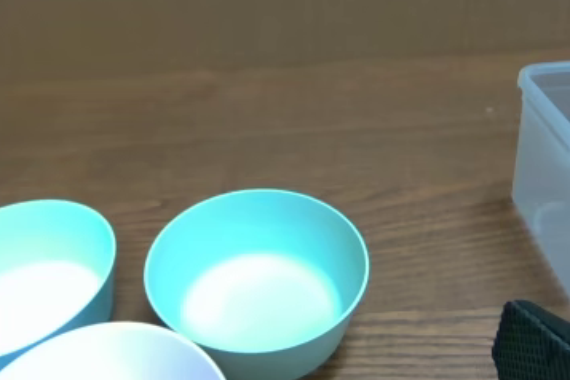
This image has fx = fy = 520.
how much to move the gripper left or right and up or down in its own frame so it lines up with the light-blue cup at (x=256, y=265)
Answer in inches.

0.3 to the right, then 5.9 down

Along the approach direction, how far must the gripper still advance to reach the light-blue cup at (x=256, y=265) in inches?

7.5

